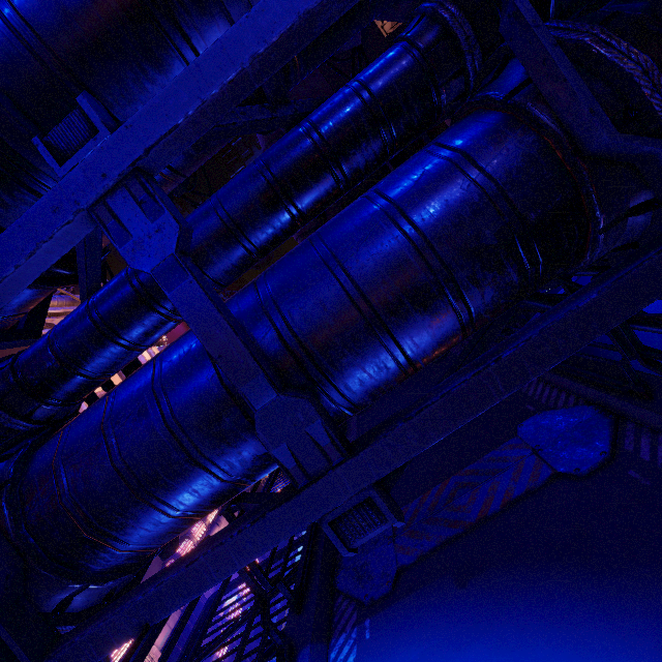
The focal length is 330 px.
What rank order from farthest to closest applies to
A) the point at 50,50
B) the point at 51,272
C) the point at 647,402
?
the point at 51,272 → the point at 647,402 → the point at 50,50

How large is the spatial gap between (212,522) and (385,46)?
2980 centimetres

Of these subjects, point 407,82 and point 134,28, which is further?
point 407,82

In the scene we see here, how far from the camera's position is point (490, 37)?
8.21ft

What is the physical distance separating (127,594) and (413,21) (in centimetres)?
467

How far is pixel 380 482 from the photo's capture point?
6.59 ft

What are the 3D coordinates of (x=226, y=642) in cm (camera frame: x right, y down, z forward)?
(-128, 380, 404)

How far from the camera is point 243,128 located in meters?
2.52

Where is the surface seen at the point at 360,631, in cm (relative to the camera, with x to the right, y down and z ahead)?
(25, 252, 278)

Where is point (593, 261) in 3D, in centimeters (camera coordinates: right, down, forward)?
(175, -47, 221)

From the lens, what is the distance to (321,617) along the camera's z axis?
121 inches

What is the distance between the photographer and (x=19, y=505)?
94.7 inches

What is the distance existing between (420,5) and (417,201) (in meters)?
1.80

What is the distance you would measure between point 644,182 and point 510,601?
273cm

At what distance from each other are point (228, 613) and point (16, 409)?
150 inches

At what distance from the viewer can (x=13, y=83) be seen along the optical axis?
2053 millimetres

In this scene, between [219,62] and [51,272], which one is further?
[51,272]

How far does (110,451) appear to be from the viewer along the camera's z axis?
2.28 m

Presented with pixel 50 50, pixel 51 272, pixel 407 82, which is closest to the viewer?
pixel 50 50

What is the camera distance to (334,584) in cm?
340

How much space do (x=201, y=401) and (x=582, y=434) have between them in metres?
3.32

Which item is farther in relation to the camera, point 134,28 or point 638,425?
point 638,425

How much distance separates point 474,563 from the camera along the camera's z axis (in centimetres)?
266
